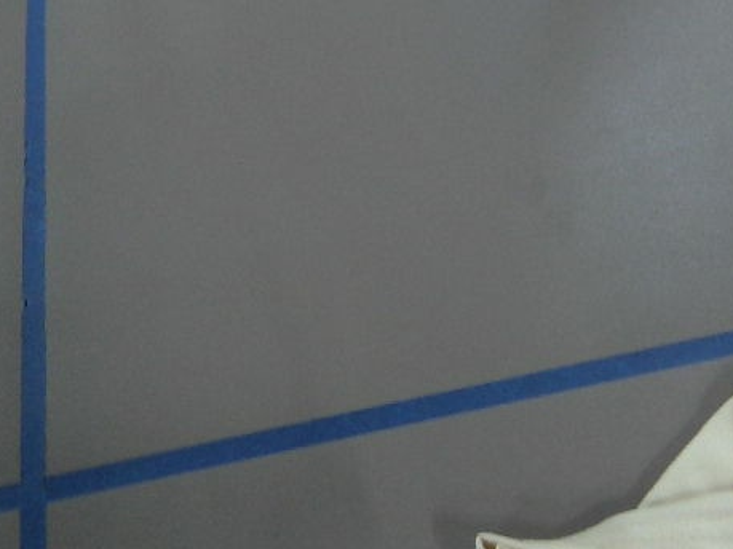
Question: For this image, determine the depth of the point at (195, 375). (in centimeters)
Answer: 30.8 centimeters

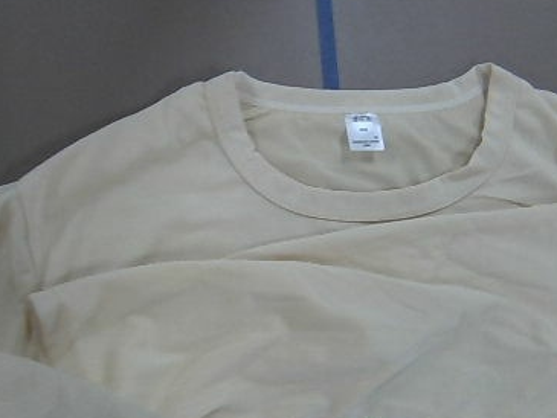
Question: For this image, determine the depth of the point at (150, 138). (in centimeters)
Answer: 39.8 centimeters

